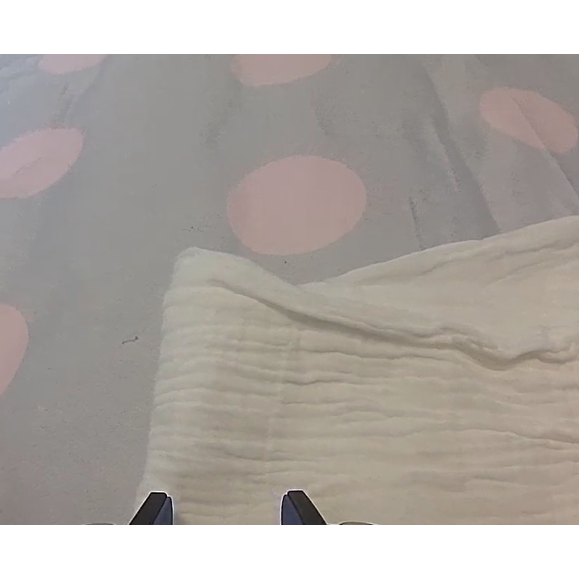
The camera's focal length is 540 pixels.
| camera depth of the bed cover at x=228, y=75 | 14.5 in. |
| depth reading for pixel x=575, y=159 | 12.3 in. |
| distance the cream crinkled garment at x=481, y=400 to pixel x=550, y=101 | 10.8 in. |
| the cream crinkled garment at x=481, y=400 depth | 7.4 in. |
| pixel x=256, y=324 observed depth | 7.2 in. |
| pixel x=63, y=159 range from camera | 12.7 in. |
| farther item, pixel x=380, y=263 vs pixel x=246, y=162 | Pixel x=246, y=162. |
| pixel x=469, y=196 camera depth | 11.2 in. |
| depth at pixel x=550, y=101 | 13.8 in. |
